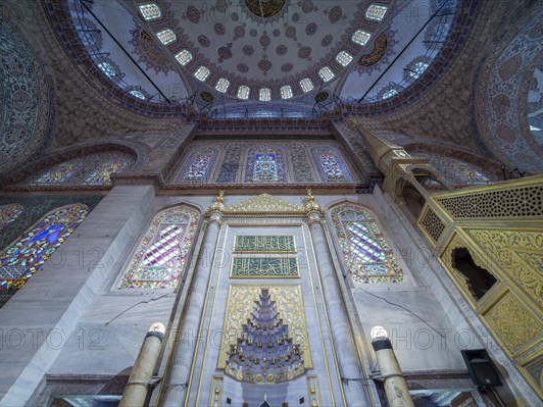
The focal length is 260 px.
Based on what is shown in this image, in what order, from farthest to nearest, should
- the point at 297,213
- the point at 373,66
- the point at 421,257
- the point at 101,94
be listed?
the point at 373,66 → the point at 101,94 → the point at 297,213 → the point at 421,257

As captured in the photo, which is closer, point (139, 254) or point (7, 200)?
point (139, 254)

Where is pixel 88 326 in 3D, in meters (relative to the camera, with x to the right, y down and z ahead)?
(-2.52, 1.70, 3.51)

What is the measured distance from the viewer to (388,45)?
1114 cm

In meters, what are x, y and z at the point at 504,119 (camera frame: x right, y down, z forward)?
(7.27, -2.60, 8.15)

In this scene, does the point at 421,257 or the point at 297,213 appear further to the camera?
the point at 297,213

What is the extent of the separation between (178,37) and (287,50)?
5.13 meters

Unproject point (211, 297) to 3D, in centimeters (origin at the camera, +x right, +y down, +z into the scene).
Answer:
(-90, 141, 387)

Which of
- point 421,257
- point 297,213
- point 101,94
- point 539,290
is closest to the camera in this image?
point 539,290

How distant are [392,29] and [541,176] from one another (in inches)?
431

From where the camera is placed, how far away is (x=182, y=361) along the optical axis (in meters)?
2.94

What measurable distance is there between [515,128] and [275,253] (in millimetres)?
8567

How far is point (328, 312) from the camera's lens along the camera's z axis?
3.67 meters

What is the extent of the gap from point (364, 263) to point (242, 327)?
253 cm

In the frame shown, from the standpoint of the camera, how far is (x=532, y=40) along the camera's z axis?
7.15 meters

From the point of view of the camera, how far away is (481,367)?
291cm

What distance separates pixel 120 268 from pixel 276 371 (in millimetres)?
3152

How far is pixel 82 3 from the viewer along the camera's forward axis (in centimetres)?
794

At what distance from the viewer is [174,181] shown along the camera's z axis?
7.08 metres

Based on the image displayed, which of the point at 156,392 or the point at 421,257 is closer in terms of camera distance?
the point at 156,392

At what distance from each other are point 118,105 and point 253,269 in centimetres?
823

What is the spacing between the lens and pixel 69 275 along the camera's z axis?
3815mm

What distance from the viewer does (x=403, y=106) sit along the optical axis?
960 centimetres
